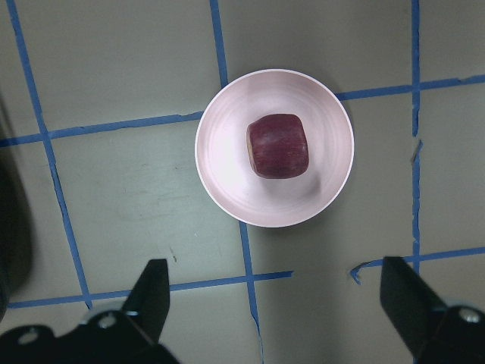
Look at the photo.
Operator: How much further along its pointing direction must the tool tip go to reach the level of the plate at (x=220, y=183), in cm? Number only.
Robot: 29.5
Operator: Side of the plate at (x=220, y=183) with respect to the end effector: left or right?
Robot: left
